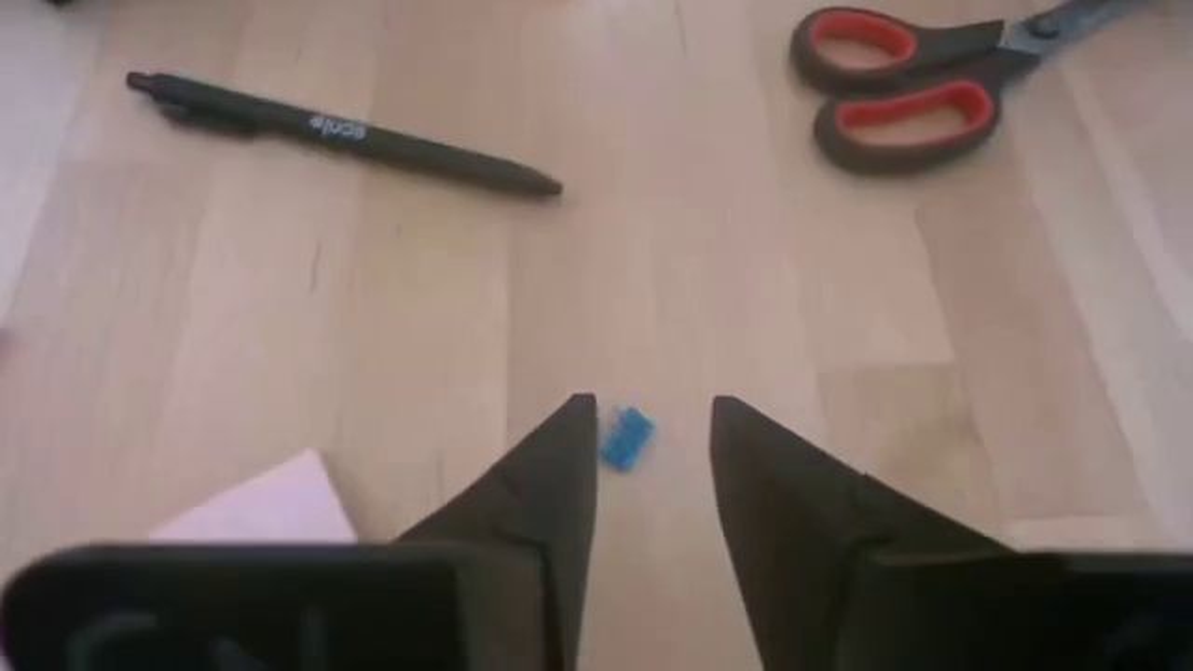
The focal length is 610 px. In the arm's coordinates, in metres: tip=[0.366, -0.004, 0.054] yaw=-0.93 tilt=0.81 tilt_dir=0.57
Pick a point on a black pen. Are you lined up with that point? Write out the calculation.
Black pen: pixel (196, 103)
Spot straight below the gripper: (614, 501)
Error right in the picture ≈ -0.135 m
Error up in the picture ≈ 0.120 m
Picture right, in the arm's axes = (cos(yaw), sin(yaw)) = (cos(-0.93), sin(-0.93)) = (0.598, -0.802)
Picture up, in the arm's axes = (-sin(yaw), cos(yaw)) = (0.802, 0.598)
Move = error right × picture right + error up × picture up = -0.135 × (0.598, -0.802) + 0.120 × (0.802, 0.598) = (0.016, 0.180) m
Target = tip + move = (0.366, -0.004) + (0.016, 0.180) = (0.382, 0.176) m
Length of the move = √(0.016² + 0.180²) = 0.181 m
Lined up (within 0.02 m)? 0.181 ≥ 0.02, so no
